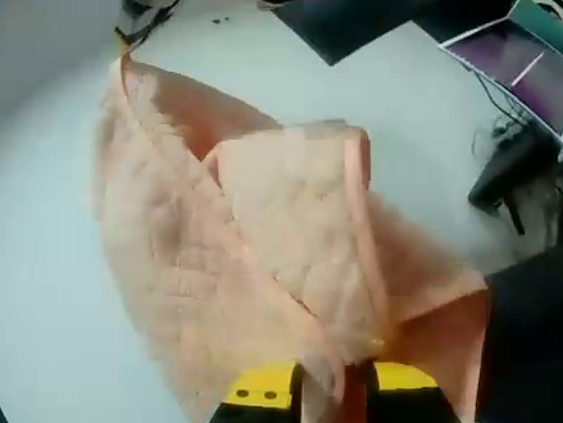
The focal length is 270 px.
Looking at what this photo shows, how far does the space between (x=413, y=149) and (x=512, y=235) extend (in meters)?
0.597

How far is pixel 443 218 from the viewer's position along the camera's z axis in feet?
2.727

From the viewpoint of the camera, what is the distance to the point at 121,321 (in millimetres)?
544

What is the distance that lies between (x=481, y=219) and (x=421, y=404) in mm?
1094

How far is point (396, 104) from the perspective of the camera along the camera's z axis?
3.152 ft

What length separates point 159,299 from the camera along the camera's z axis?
0.421ft

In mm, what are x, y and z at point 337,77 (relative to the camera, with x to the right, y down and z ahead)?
(197, -531, 957)

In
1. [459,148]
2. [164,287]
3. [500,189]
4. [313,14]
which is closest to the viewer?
[164,287]

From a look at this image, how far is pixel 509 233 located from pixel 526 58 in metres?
0.891

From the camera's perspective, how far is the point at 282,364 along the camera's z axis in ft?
0.340

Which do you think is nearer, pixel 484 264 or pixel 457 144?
pixel 484 264

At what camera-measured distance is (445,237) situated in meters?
0.808

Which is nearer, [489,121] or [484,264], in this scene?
[484,264]

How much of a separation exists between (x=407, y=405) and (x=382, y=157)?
2.913ft

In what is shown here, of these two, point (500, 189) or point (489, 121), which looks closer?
point (500, 189)

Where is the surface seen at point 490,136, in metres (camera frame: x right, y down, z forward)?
(1.020, -0.424, 1.032)

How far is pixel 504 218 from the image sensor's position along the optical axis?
34.28 inches

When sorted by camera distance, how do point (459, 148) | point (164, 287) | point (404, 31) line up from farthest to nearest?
point (404, 31)
point (459, 148)
point (164, 287)

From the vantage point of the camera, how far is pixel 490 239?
839 mm

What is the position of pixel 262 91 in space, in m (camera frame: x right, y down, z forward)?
(-0.080, -0.417, 0.881)

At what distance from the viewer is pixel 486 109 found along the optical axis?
108.6 centimetres

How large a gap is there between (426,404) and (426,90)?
4.268 feet

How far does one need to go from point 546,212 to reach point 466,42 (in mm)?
1234
